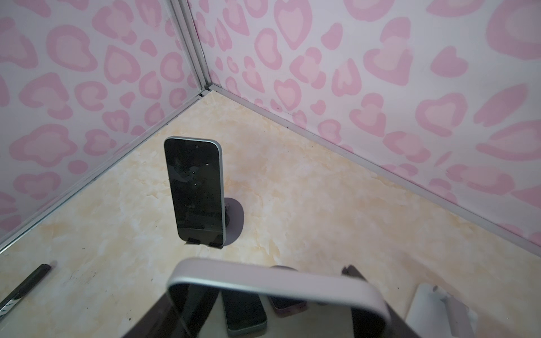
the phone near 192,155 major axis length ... 145 mm.
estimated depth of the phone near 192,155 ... 227 mm.
